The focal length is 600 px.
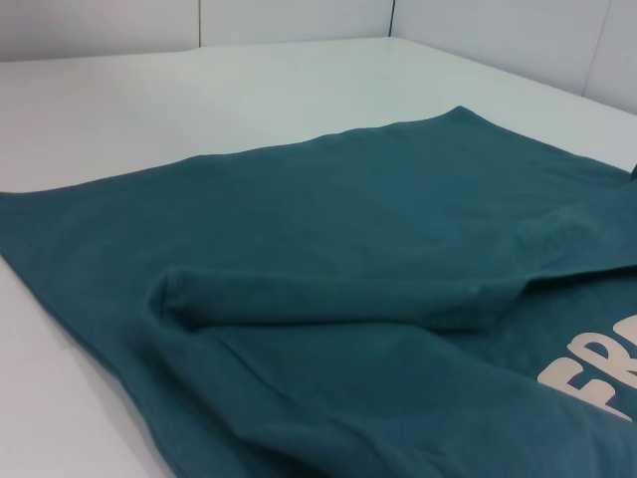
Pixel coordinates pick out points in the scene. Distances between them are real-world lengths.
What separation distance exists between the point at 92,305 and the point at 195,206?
0.136 meters

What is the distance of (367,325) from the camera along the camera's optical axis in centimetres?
33.9

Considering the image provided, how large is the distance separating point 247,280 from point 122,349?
73 millimetres

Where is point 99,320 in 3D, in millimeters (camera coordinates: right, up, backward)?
(-115, -42, -331)

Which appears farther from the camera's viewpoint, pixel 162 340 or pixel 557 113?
pixel 557 113

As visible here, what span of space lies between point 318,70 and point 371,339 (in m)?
0.607

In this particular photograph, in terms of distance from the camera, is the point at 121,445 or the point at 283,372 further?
the point at 283,372

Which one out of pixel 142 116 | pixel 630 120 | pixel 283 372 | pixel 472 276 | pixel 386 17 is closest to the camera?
pixel 283 372

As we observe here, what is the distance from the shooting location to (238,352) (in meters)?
0.312

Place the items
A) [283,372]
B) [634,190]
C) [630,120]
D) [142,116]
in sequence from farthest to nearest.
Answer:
[630,120] > [142,116] > [634,190] > [283,372]

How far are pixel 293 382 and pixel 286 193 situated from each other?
0.731 ft

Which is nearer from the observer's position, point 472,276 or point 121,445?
point 121,445

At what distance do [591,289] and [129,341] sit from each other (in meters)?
0.283

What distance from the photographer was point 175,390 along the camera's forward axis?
0.289 metres

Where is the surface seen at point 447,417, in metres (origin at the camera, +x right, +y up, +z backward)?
(0.063, -0.081, -0.283)

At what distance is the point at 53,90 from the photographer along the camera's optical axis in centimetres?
68.0

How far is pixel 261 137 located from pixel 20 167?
0.220 m

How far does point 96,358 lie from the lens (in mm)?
307

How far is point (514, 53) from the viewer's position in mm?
940

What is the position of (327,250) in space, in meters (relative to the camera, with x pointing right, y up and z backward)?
(0.011, -0.005, -0.417)

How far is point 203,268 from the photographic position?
385mm

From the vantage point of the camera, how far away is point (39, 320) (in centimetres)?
33.0

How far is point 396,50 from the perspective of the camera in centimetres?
101.0
